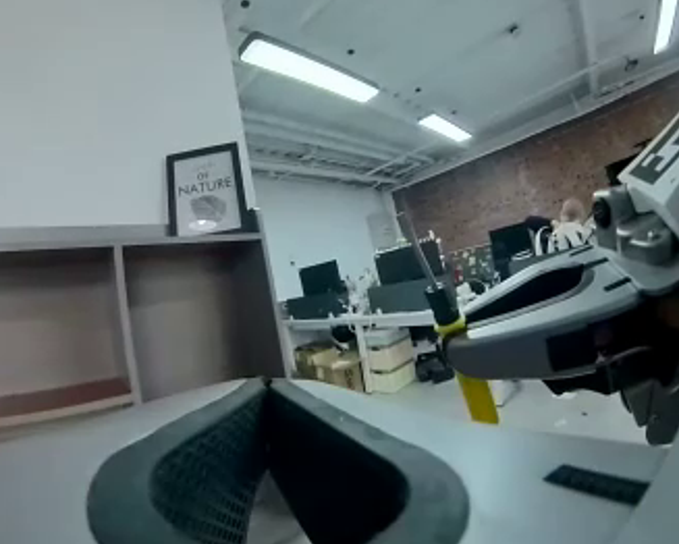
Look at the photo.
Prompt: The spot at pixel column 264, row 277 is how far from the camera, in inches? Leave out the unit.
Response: 22.3

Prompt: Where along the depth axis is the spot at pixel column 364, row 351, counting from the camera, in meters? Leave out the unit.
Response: 3.164

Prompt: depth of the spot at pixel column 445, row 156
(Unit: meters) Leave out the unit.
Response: 5.188

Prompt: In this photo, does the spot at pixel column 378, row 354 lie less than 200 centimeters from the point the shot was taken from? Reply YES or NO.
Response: NO.

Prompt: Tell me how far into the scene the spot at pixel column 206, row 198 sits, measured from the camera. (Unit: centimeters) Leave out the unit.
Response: 55.6

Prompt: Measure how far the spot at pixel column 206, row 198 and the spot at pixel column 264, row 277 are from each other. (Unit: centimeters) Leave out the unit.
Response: 19.3

